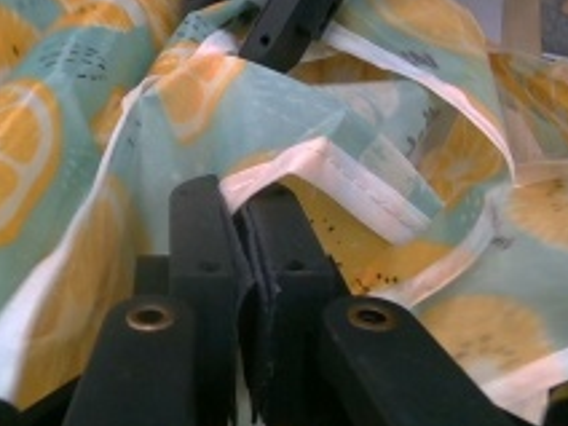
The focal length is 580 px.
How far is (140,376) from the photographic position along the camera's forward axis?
0.195 feet

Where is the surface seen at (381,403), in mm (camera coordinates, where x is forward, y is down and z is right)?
(60, 18, 9)

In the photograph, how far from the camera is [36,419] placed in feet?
0.193

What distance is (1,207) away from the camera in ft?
0.298

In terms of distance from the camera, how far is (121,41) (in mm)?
150

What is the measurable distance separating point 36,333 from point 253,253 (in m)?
0.035

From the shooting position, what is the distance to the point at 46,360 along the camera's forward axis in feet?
0.275

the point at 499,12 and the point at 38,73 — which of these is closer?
the point at 38,73

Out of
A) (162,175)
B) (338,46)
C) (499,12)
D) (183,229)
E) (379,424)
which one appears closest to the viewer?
(379,424)

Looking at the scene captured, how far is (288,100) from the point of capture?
12.6cm

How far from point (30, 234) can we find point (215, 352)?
39 millimetres

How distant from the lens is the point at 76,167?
113 mm

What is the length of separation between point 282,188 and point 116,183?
33 mm

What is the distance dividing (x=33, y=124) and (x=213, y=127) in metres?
0.040

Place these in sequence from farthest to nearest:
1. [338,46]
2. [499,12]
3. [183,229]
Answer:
[499,12]
[338,46]
[183,229]

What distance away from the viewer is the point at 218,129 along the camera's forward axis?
0.122m

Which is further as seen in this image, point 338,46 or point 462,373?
point 338,46

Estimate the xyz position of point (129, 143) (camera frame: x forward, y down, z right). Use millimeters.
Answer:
(118, -15, -32)

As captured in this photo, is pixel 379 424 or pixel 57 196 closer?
pixel 379 424

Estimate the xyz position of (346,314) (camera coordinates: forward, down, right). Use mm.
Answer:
(74, 12, 7)

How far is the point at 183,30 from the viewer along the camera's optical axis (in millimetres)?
159

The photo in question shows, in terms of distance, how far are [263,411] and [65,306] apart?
3.5 cm
